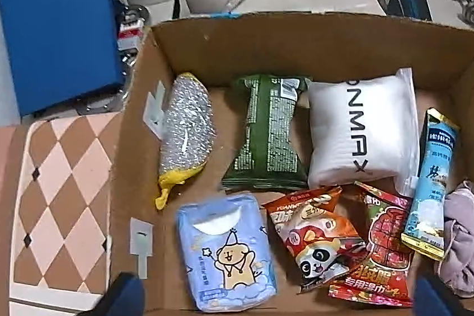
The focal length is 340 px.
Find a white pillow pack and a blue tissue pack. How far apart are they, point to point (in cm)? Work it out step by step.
White pillow pack: pixel (361, 132), depth ≈ 29.4 cm
Blue tissue pack: pixel (227, 258), depth ≈ 28.6 cm
Gap in the image plane ≈ 15.9 cm
Depth gap = 29.4 - 28.6 = 0.8 cm
Total distance = √(gap in the image plane² + depth gap²) = √(15.9² + 0.8²) = 15.9 cm
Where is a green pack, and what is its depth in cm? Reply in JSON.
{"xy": [269, 132], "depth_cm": 30.8}
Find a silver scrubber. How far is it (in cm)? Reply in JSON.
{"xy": [188, 127], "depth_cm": 31.5}
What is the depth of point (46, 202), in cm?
33.8
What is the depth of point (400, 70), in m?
0.33
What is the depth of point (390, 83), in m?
0.31
